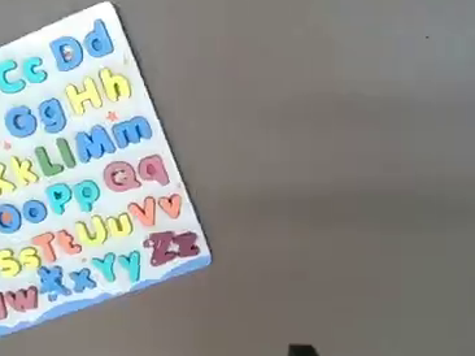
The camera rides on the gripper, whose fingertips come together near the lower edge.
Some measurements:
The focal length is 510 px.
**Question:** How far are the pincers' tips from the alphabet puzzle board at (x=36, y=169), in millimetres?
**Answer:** 426 mm

